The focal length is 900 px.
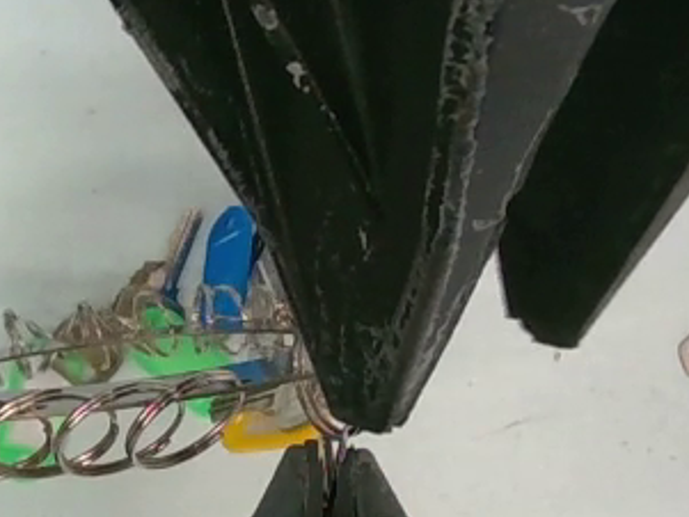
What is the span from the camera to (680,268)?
425mm

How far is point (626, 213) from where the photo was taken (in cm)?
11.9

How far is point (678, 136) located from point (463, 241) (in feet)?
0.118

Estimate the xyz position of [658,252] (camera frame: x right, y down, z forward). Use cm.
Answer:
(14.5, -0.2, 41.8)

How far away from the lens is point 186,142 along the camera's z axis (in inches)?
12.62

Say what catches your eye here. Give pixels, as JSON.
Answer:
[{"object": "keyring", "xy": [12, 403]}]

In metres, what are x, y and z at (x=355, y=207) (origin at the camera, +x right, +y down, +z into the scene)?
(0.001, -0.005, 0.098)

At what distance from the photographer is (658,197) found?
0.377 feet

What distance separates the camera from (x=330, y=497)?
11.4 centimetres

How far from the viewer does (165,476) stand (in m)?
0.312

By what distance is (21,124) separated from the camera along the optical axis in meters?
0.297

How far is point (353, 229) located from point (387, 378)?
0.020m

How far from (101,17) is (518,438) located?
233 millimetres

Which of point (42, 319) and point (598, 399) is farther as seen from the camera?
point (598, 399)

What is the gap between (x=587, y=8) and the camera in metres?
0.076

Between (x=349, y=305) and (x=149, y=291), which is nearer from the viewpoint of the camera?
(x=349, y=305)

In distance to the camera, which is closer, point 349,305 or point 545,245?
point 349,305

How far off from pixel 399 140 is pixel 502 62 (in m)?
0.015
